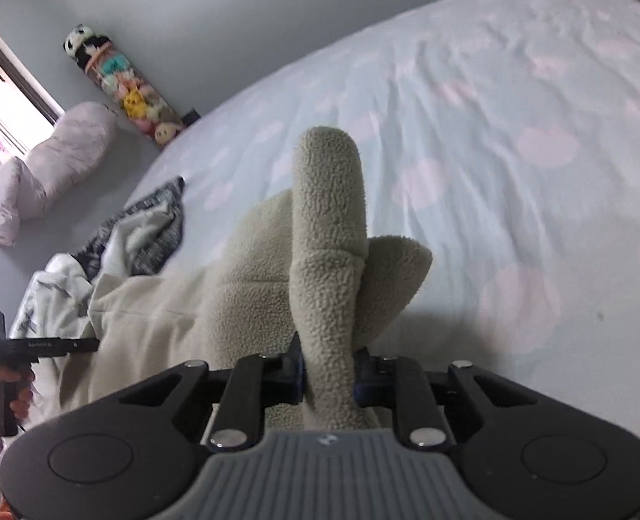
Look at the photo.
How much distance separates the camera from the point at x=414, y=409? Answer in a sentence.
Relative to the camera, the point at x=414, y=409 sits at a depth of 6.6cm.
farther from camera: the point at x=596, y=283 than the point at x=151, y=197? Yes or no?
No
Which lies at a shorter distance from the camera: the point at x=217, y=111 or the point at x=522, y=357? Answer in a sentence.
Out of the point at x=217, y=111 and the point at x=522, y=357, closest to the camera is the point at x=522, y=357.
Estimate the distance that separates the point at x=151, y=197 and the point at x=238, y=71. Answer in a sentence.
The segment joining the point at x=151, y=197 and the point at x=238, y=71 has a length of 142.4cm.
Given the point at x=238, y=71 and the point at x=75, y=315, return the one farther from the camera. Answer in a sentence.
Comparing the point at x=75, y=315 and the point at x=238, y=71, the more distant object is the point at x=238, y=71.
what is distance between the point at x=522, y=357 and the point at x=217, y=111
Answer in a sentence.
The point at x=522, y=357 and the point at x=217, y=111 are 120.8cm apart.
